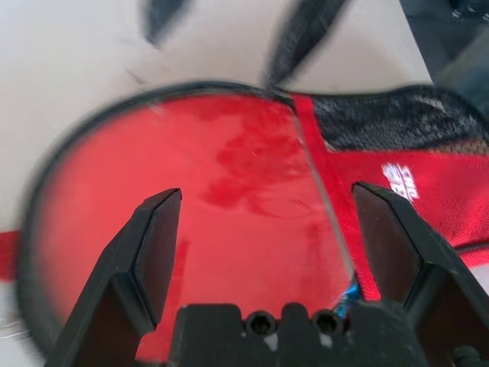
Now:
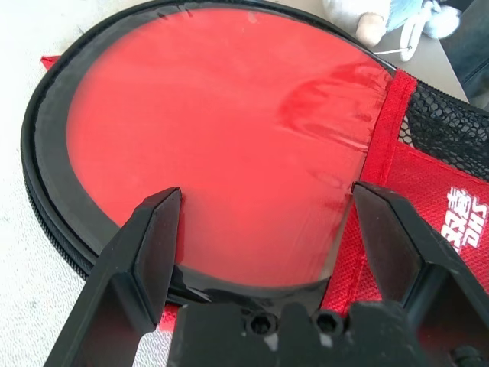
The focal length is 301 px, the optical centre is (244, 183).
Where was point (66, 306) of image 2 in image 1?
hidden
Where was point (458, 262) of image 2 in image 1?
on the gripper
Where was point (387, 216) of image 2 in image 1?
on the gripper
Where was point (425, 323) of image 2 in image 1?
on the gripper
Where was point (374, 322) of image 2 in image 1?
on the gripper
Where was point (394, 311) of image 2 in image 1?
on the gripper
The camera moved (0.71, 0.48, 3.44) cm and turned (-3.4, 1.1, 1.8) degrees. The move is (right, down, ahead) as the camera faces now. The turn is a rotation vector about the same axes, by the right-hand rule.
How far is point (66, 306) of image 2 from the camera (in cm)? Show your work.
Match in image 1: hidden, so can't triangulate
Depth by eye ~ 11.3 cm
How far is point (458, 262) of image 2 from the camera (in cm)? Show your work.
Match in image 1: it moves with the camera, so can't triangulate
Depth by eye ~ 7.4 cm
